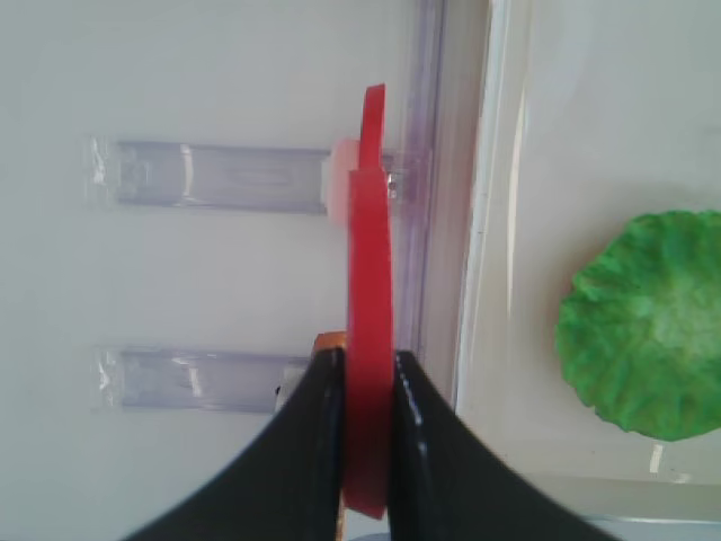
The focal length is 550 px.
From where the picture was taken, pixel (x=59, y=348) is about 31 cm away.
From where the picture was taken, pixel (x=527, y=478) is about 32 cm away.
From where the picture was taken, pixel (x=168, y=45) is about 29 cm away.
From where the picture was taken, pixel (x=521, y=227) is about 30 cm away.
